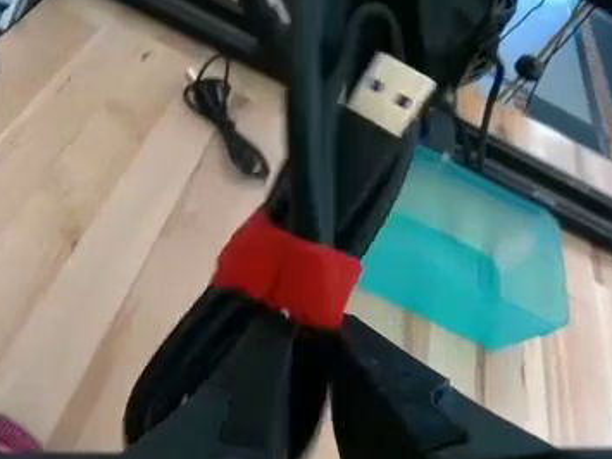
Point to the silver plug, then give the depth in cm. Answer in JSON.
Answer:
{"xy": [388, 90], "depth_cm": 10.5}

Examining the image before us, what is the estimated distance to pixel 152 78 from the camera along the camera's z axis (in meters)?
0.503

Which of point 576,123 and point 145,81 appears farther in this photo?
point 576,123

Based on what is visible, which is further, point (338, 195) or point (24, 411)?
point (24, 411)

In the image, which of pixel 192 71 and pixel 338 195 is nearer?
pixel 338 195

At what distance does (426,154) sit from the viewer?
50.5 centimetres

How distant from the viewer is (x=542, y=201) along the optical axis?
0.621 m

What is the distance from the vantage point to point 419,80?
10.3 centimetres

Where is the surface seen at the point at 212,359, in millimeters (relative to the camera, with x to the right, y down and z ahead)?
(-17, 23, 97)

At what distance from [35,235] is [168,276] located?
0.094 metres

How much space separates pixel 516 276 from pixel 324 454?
26.2cm

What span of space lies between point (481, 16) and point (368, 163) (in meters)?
0.416

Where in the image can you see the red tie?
(285, 275)

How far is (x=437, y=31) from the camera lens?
10.6cm

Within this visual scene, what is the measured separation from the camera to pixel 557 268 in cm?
47.8

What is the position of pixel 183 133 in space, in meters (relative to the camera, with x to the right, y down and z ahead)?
(-0.107, -0.083, 0.479)

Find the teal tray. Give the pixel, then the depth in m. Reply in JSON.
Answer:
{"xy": [480, 261], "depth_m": 0.545}

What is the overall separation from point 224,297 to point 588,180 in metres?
0.717

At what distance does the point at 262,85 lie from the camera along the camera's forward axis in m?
0.563

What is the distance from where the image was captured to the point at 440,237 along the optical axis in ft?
1.778
